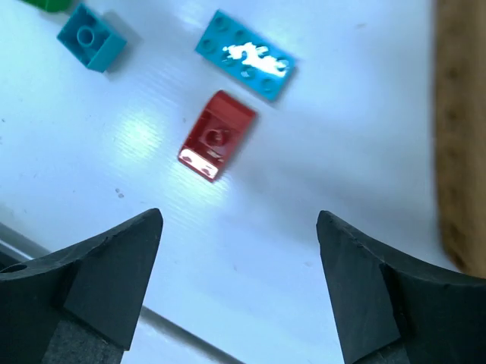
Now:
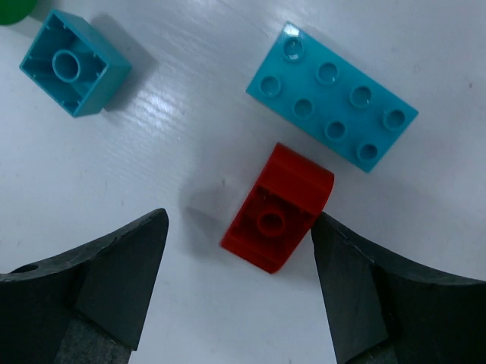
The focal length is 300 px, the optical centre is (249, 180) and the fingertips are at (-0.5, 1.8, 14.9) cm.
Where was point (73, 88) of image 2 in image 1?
[87, 53]
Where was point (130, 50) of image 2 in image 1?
[126, 32]
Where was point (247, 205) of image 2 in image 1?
[197, 124]
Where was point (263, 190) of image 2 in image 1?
[207, 114]
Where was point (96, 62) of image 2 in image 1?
[104, 35]
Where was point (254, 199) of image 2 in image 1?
[202, 119]
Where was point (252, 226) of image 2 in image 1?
[200, 139]
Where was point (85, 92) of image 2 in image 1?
[95, 52]
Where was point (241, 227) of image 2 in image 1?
[193, 141]
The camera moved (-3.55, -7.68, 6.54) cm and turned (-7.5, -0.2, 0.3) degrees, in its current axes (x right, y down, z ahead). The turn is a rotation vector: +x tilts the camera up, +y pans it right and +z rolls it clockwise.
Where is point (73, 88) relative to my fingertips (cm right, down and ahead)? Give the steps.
In image 1: (87, 53)
Lens distortion: small
With the camera's turn undone = (87, 53) rotated by (7.5, 0.2, -0.3) degrees = (77, 5)
Disparity in y = 5 − 88 = -83 px
Pixels from centre = 5 − 180 = -175 px
Depth = (focal length × move down − pixels from centre × move ahead) / disparity = (300 × (-7.68) − (-175) × 6.54) / (-83) = (-2304 − (-1144.5)) / (-83) = -1159.5 / (-83) = 14.0 cm
Right of the camera = (x − centre x) × depth / focal length = (73 − 249) × 14.0 / 300 = -8.2 cm
Down from the camera = (y − centre y) × depth / focal length = (88 − 180) × 14.0 / 300 = -4.3 cm
Offset = (right, down, depth) − fingertips = (-8.2, -4.3, 14.0) − (-0.5, 1.8, 14.9) = (-7.7, -6.1, -0.9) cm
Between the fingers? no
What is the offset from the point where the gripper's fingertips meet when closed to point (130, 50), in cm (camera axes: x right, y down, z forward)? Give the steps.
In image 1: (126, 32)
Lens distortion: small
With the camera's turn undone = (126, 32) rotated by (7.5, 0.2, -0.3) degrees = (117, -20)
Disparity in y = -20 − 50 = -70 px
Pixels from centre = -20 − 180 = -200 px
Depth = (focal length × move down − pixels from centre × move ahead) / disparity = (300 × (-7.68) − (-200) × 6.54) / (-70) = (-2304 − (-1308)) / (-70) = -996 / (-70) = 14.2 cm
Right of the camera = (x − centre x) × depth / focal length = (130 − 249) × 14.2 / 300 = -5.6 cm
Down from the camera = (y − centre y) × depth / focal length = (50 − 180) × 14.2 / 300 = -6.2 cm
Offset = (right, down, depth) − fingertips = (-5.6, -6.2, 14.2) − (-0.5, 1.8, 14.9) = (-5.1, -8.0, -0.7) cm
Between the fingers? no
